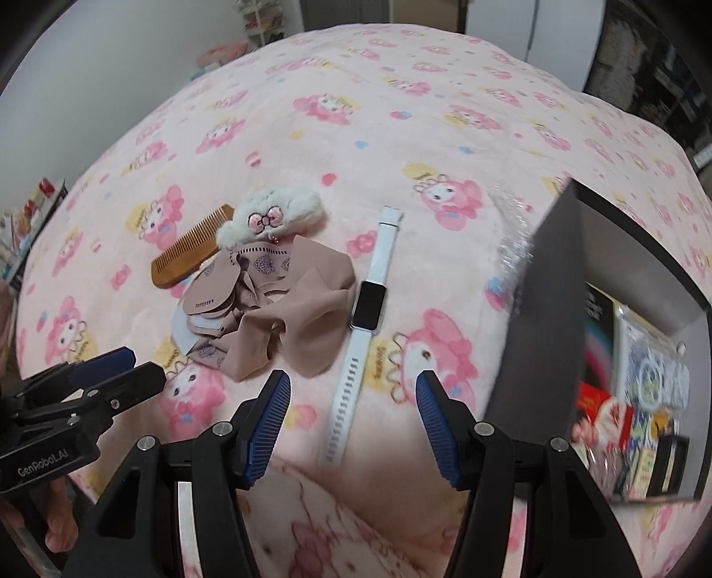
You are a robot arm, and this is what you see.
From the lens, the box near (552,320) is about 0.140 metres away.
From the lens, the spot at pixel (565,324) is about 0.123 metres away.
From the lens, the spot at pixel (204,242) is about 0.248 metres away.
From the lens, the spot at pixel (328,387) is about 0.192 metres away.
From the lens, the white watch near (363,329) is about 0.210 metres away.
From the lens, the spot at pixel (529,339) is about 0.163 metres away.
